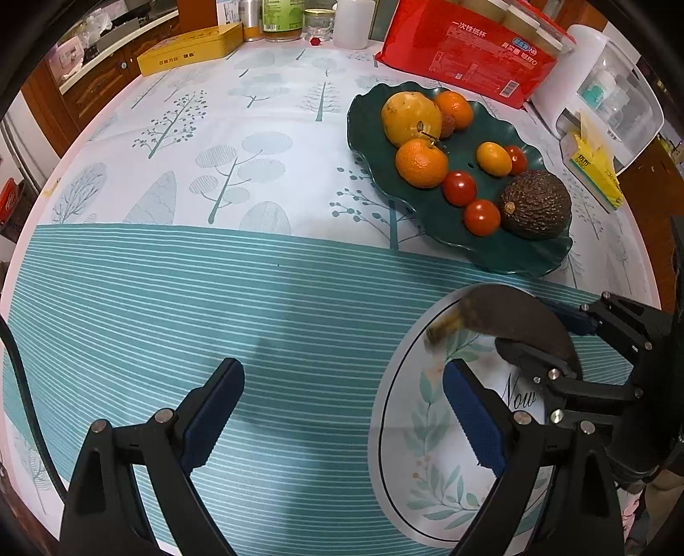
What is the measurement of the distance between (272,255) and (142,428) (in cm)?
12.4

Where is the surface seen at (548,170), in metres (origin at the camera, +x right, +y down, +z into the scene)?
(0.293, -0.169, 0.254)

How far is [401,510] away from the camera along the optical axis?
11.5cm

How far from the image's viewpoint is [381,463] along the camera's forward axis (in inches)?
4.94

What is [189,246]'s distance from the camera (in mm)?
155

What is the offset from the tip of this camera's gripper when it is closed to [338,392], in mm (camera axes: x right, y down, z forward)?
(-1, 22, 7)

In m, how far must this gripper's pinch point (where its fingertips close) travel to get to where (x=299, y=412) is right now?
0.04

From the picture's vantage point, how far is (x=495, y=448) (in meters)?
0.06

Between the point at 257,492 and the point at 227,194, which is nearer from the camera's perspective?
the point at 257,492

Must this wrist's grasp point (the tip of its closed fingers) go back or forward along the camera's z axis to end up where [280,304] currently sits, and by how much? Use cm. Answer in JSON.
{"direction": "forward", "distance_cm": 2.0}

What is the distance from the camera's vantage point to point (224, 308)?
145 millimetres

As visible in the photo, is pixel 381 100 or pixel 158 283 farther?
pixel 381 100

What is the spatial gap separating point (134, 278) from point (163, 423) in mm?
129

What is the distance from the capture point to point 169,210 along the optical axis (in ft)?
0.53

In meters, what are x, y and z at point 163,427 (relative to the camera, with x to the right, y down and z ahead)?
(-0.056, 0.043, 0.060)

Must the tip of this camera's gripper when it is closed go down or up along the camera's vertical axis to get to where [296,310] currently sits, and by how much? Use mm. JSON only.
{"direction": "up", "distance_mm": 23}

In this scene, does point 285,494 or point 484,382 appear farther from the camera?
point 484,382

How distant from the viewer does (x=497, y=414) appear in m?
0.07

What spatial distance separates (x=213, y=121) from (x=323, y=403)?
0.875 ft

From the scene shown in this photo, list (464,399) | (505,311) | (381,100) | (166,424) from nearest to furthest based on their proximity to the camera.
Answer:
(166,424) < (464,399) < (505,311) < (381,100)

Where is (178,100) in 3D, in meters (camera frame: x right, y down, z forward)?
(-0.201, -0.234, 0.214)

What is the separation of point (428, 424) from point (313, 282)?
110 mm

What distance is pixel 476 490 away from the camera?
0.397 feet

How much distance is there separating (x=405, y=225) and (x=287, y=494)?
0.624ft

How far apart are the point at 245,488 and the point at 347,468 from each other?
0.199 feet

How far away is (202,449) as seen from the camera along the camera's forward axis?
66 millimetres

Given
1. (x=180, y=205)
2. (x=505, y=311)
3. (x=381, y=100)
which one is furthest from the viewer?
(x=381, y=100)
